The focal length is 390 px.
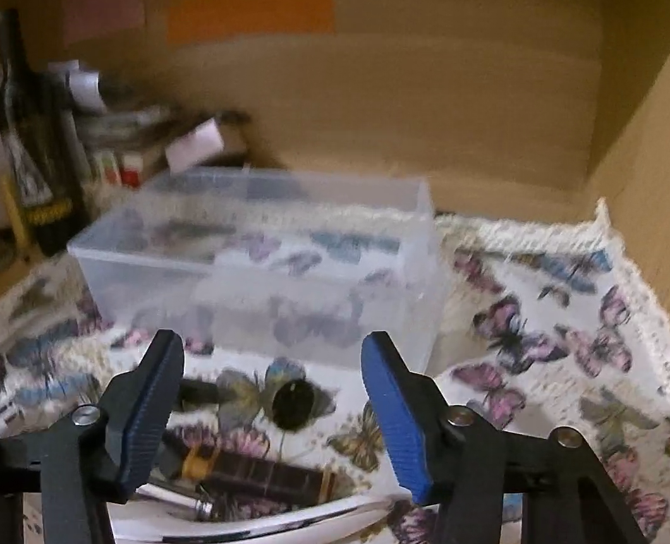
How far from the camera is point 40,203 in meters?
0.320

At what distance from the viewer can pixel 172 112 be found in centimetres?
41.1

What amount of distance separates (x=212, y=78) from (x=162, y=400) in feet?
1.423

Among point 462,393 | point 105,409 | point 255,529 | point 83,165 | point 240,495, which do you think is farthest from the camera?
point 83,165

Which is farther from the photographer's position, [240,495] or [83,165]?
[83,165]

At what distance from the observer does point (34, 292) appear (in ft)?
0.987

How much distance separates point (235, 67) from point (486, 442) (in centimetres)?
45.5

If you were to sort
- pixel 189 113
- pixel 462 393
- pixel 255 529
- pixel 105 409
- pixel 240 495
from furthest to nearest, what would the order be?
pixel 189 113 > pixel 462 393 > pixel 240 495 > pixel 255 529 > pixel 105 409

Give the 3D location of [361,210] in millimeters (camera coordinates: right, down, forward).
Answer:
(28, -62, 393)

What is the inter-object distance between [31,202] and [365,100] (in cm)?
38.7

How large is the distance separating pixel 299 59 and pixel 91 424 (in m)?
0.423

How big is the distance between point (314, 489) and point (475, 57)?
1.371 feet

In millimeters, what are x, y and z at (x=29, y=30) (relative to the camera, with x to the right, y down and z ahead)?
(-451, -370, 368)

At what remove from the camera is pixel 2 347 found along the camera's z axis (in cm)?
22.8

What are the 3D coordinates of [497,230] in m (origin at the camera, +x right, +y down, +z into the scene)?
(0.174, -0.041, 0.390)

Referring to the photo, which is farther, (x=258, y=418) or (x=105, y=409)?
(x=258, y=418)

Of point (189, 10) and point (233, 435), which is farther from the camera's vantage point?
point (189, 10)

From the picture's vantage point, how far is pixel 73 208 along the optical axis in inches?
13.92

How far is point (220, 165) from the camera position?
1.383 feet

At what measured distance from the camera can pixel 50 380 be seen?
22.2 centimetres

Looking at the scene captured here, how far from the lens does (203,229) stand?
0.398 meters

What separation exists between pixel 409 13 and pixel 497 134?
0.543 feet

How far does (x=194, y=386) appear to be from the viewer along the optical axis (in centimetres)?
22.8
